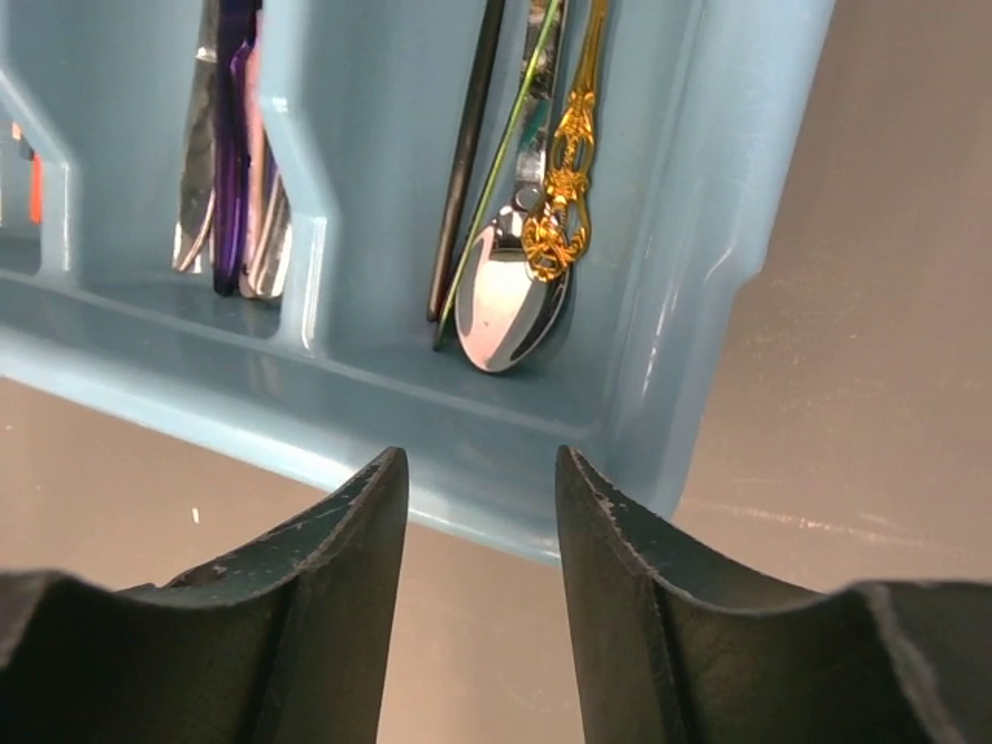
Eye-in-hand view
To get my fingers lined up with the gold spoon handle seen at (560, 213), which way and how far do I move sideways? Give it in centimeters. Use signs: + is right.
+2.7
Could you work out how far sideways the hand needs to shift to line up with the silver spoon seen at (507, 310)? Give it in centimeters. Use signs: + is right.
+0.8
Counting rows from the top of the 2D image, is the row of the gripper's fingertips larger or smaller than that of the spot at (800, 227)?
larger
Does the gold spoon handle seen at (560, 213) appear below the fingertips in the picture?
no
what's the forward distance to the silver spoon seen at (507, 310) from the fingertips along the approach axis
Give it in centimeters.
8.0
